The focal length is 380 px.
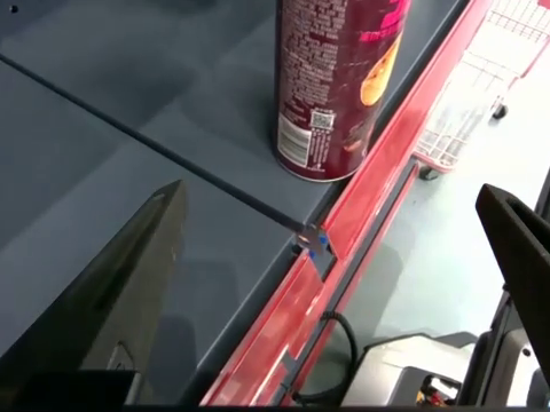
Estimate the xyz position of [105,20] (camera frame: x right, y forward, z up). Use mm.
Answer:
(-147, 346, 163)

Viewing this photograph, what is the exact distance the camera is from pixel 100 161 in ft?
0.866

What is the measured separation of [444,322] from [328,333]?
1.315 ft

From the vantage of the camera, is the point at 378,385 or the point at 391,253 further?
the point at 391,253

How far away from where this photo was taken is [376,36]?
17.4 cm

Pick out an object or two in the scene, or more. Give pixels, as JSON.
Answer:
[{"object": "wire cart", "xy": [479, 80]}]

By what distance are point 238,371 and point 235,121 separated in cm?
17.2

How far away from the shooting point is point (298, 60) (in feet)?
0.628

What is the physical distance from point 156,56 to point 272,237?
0.633ft

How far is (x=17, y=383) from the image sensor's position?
6.7 centimetres

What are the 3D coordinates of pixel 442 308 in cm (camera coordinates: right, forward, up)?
(53.5, 115.3, -32.7)

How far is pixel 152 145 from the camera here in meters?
0.275

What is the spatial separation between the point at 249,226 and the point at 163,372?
9.3cm

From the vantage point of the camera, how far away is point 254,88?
0.992 feet

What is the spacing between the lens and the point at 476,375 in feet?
1.227

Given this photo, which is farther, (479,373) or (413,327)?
(413,327)

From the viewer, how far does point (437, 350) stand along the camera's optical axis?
874 millimetres

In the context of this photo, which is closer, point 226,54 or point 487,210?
point 487,210
